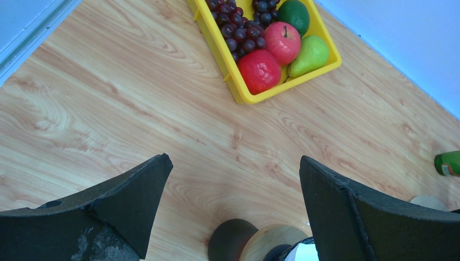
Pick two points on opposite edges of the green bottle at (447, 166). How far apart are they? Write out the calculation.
Actual size ≈ 5.9 cm
Edges: (447, 153), (447, 175)
Size in the image = 175 - 153 = 22 px
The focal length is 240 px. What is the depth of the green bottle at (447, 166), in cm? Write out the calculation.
Depth = focal length * actual size / size in the image = 240 * 5.9 / 22 = 64.4 cm
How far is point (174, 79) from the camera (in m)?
0.396
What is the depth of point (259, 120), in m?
0.442
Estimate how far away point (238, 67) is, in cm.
39.1
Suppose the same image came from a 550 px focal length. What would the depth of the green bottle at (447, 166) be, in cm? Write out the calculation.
Depth = focal length * actual size / size in the image = 550 * 5.9 / 22 = 147.5 cm
